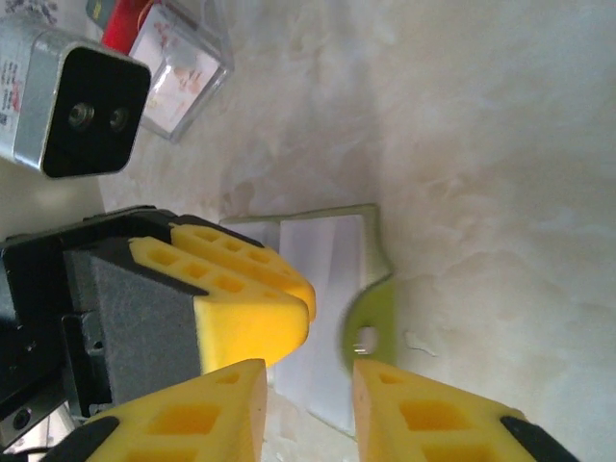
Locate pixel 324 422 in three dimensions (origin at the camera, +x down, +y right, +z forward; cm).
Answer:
(9.6, 0.9, 19.4)

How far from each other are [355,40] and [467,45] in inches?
2.57

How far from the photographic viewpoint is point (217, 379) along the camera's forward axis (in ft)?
0.26

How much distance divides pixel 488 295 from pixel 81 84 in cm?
15.5

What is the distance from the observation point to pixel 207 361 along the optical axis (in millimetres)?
111

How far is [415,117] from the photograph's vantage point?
0.17 m

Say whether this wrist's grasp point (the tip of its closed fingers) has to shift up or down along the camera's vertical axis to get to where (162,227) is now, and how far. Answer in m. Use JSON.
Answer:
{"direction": "up", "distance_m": 0.038}

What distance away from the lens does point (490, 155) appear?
14.7 cm

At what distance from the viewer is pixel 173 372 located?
0.371 feet

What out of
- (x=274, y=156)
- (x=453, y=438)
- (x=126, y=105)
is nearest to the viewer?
(x=453, y=438)

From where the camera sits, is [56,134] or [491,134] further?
[491,134]

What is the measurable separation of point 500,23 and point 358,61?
7.1 centimetres

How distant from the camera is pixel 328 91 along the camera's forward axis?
213 millimetres

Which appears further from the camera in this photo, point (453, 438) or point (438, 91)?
point (438, 91)

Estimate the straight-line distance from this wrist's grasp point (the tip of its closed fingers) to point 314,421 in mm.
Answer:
133

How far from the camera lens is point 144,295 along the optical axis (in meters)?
0.11

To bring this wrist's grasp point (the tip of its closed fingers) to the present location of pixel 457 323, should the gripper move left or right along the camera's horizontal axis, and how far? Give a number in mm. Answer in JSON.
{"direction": "right", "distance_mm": 60}

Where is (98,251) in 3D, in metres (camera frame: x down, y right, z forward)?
(0.005, -0.063, 0.114)

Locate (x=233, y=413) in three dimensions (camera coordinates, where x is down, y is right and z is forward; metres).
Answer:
(0.031, -0.013, 0.065)

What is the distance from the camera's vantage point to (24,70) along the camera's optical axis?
0.10 m

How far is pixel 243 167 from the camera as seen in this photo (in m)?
0.27

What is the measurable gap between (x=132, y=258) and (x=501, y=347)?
5.26 inches

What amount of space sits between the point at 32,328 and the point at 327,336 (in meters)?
0.12

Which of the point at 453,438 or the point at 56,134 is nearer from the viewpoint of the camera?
the point at 453,438

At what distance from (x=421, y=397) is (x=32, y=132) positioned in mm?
121

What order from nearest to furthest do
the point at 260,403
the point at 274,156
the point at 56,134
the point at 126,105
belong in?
the point at 260,403 < the point at 56,134 < the point at 126,105 < the point at 274,156

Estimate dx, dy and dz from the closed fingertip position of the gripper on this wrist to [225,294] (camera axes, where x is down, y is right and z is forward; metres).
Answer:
(-0.018, -0.026, 0.021)
